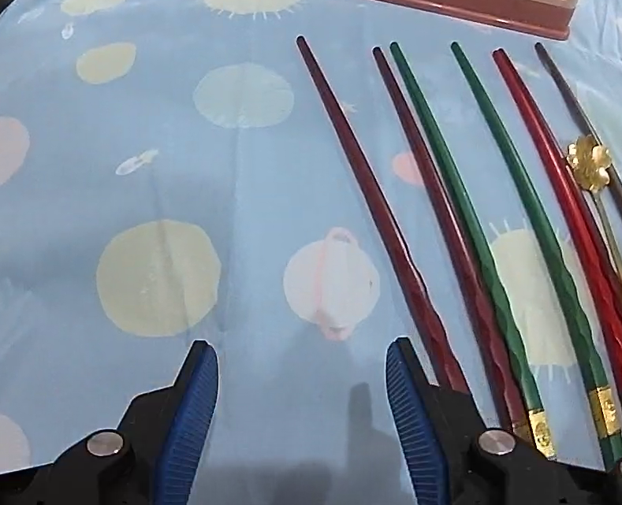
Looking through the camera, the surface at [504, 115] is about 23.0 cm away.
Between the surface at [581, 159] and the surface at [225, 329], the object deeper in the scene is the surface at [581, 159].
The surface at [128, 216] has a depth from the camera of 18.4 cm.
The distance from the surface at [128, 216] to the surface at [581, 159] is 20.8 cm.
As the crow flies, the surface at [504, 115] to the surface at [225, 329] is 17.5 cm.
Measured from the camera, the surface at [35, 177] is 19.0 cm away.
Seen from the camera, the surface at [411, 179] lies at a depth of 20.5 cm.
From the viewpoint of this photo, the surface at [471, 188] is 20.4 cm away.
